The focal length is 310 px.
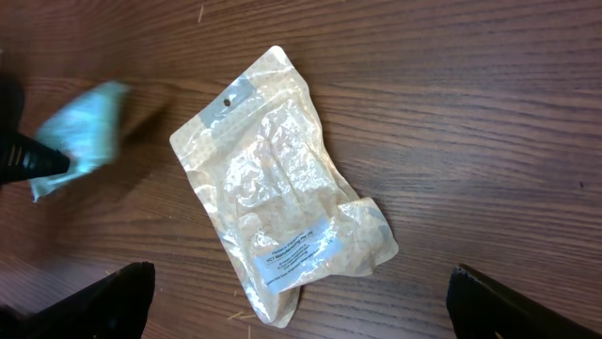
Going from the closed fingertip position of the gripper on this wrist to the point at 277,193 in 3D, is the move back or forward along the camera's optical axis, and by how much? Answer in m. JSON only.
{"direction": "forward", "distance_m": 0.171}

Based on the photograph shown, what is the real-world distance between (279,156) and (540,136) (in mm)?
199

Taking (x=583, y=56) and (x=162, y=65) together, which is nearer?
(x=583, y=56)

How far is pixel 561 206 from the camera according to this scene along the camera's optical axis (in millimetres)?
214

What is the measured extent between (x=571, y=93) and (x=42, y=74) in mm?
663

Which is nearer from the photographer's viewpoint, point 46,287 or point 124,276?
point 124,276

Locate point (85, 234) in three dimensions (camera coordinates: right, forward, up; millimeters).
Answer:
(-288, 409, -90)

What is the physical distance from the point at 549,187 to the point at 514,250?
0.05 metres

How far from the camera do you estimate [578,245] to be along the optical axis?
0.685 feet

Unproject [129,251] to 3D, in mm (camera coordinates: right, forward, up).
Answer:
(-208, 373, -103)

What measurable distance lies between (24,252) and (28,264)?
0.064 ft

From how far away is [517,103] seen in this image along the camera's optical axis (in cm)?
22.9

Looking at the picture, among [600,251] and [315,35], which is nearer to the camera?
[600,251]

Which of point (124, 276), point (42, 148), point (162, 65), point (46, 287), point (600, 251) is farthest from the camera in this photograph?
point (46, 287)

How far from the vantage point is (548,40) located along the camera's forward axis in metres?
0.23

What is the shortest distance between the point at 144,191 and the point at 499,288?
0.38 meters

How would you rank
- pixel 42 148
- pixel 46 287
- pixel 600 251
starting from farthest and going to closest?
1. pixel 46 287
2. pixel 42 148
3. pixel 600 251

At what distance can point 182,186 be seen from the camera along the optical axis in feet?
1.14

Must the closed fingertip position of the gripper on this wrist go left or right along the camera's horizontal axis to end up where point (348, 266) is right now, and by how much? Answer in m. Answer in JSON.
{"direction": "right", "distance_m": 0.038}

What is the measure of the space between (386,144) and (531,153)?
0.10m

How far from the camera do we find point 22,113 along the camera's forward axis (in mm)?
493

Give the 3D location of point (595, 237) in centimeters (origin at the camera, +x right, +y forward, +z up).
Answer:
(20.2, 20.5, -4.7)

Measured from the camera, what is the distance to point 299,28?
30.6 cm

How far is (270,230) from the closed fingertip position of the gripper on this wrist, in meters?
0.17

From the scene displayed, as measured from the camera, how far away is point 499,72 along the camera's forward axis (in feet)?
0.77

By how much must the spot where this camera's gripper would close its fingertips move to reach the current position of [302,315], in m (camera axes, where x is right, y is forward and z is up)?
(0.004, 0.186, -0.102)

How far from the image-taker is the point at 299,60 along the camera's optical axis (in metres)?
0.30
